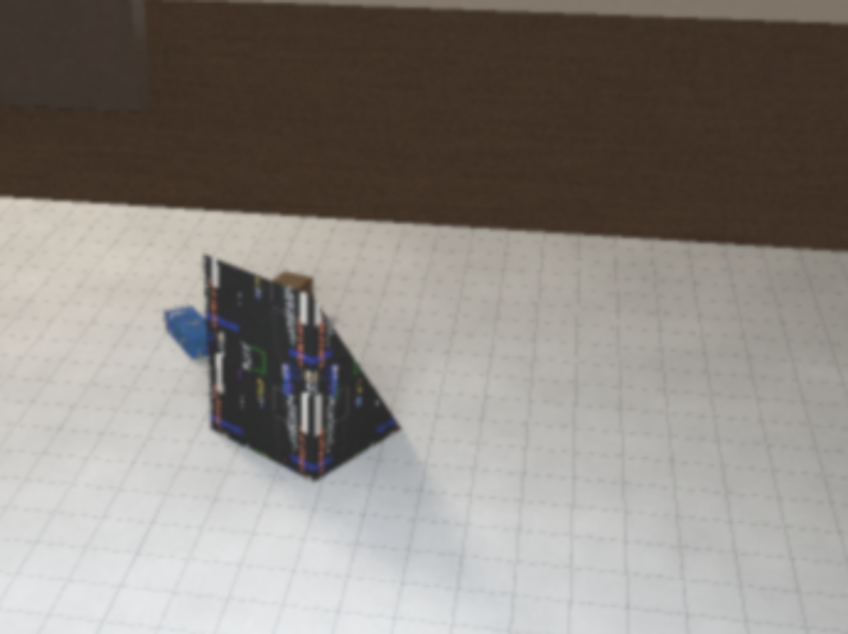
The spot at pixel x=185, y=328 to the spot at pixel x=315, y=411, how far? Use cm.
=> 19.2 cm
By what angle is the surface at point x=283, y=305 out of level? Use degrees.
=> 90°
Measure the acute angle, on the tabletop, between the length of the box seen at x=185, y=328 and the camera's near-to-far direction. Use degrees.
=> 31°
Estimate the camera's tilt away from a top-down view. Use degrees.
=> 63°
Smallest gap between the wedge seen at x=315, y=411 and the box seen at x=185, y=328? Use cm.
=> 6.9 cm
